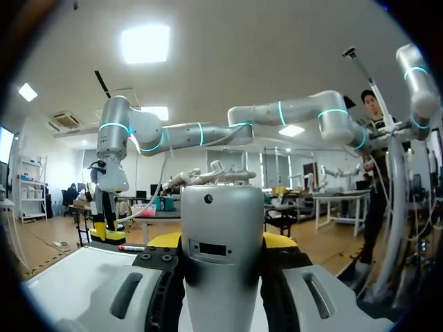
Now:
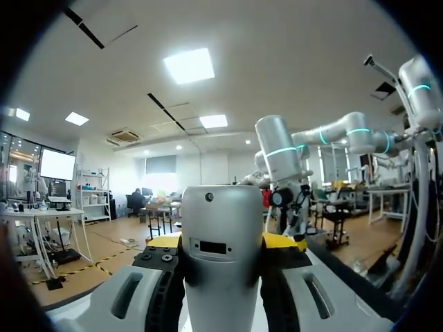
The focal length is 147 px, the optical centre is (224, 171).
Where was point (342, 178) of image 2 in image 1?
[284, 185]
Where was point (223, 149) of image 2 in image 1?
hidden
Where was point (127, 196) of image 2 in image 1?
[63, 192]
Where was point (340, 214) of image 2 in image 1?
[285, 219]
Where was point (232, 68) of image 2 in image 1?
[186, 55]
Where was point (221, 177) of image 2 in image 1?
[155, 175]
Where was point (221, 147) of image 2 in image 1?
hidden
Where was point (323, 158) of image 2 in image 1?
[265, 164]
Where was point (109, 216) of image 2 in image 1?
[45, 214]
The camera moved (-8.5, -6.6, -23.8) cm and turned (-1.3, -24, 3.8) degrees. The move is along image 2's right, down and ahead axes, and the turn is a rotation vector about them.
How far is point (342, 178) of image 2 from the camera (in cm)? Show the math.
Same point in image 1: (284, 185)
Lens distortion: too large to triangulate
Depth ≈ 366.5 cm
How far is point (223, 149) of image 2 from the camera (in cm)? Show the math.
Same point in image 1: hidden, so can't triangulate
Depth ≈ 510.8 cm
